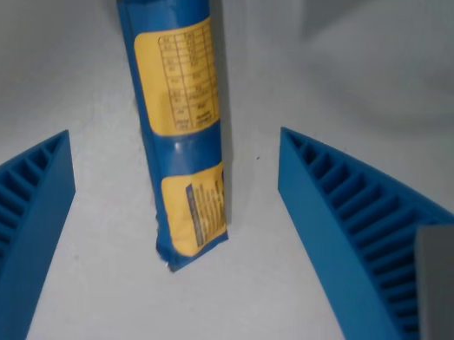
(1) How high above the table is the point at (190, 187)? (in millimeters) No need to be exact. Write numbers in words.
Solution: twenty-eight millimetres
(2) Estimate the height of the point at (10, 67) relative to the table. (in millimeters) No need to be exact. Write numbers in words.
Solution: zero millimetres
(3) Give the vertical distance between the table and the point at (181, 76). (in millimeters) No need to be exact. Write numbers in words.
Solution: twenty-nine millimetres
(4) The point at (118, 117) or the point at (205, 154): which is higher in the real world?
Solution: the point at (205, 154)
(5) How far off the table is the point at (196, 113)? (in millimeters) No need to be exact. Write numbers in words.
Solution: twenty-eight millimetres
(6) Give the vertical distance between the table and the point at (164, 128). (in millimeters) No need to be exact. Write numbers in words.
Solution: twenty-seven millimetres
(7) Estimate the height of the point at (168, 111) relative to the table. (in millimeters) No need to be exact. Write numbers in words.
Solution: twenty-eight millimetres
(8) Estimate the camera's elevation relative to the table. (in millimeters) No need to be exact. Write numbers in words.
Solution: two hundred forty-seven millimetres
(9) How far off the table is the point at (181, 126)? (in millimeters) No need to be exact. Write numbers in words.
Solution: twenty-nine millimetres
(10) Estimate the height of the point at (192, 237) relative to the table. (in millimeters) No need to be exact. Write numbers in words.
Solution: twenty-seven millimetres
